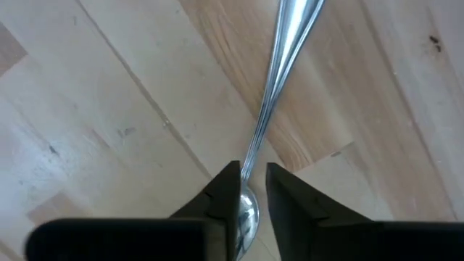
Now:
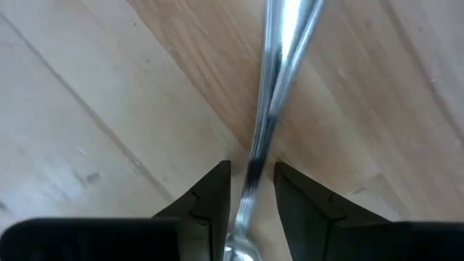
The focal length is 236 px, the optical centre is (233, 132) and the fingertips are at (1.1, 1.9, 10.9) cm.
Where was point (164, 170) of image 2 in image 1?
[188, 128]
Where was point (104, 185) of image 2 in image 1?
[138, 139]
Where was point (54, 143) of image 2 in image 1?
[102, 102]
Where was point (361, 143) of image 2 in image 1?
[339, 117]
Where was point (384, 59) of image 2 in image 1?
[361, 54]
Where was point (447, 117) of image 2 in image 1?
[404, 101]
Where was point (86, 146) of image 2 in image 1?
[127, 106]
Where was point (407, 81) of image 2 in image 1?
[377, 72]
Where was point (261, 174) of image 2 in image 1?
[261, 140]
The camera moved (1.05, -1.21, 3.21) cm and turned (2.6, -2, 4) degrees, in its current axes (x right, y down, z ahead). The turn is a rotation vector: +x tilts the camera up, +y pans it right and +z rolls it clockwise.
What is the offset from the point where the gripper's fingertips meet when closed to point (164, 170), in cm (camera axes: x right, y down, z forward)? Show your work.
In image 1: (188, 128)
Lens distortion: small
With the camera's turn undone = (188, 128) rotated by (-2.6, 2, -4) degrees = (197, 142)
Shift in x = 197 - 164 = 33 px
Pixels from centre = 197 - 233 = -36 px
Depth = (focal length * move right - pixels from centre * move ahead) / shift = (236 * 1.05 - (-36) * 3.21) / 33 = (247.8 - (-115.56)) / 33 = 363.36 / 33 = 11.0 cm
Right of the camera = (x - centre x) * depth / focal length = (164 - 233) * 11.0 / 236 = -3.2 cm
Down from the camera = (y - centre y) * depth / focal length = (170 - 132) * 11.0 / 236 = 1.8 cm
Offset = (right, down, depth) - fingertips = (-3.2, 1.8, 11.0) - (1.1, 1.9, 10.9) = (-4.3, -0.1, 0.1) cm
Between the fingers? maybe
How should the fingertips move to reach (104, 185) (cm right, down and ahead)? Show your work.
In image 1: (138, 139)
Lens distortion: small
With the camera's turn undone = (138, 139) rotated by (-2.6, 2, -4) degrees = (148, 156)
Shift in x = 148 - 104 = 44 px
Pixels from centre = 148 - 233 = -85 px
Depth = (focal length * move right - pixels from centre * move ahead) / shift = (236 * 1.05 - (-85) * 3.21) / 44 = (247.8 - (-272.85)) / 44 = 520.65 / 44 = 11.8 cm
Right of the camera = (x - centre x) * depth / focal length = (104 - 233) * 11.8 / 236 = -6.5 cm
Down from the camera = (y - centre y) * depth / focal length = (185 - 132) * 11.8 / 236 = 2.7 cm
Offset = (right, down, depth) - fingertips = (-6.5, 2.7, 11.8) - (1.1, 1.9, 10.9) = (-7.6, 0.8, 0.9) cm
Between the fingers? no
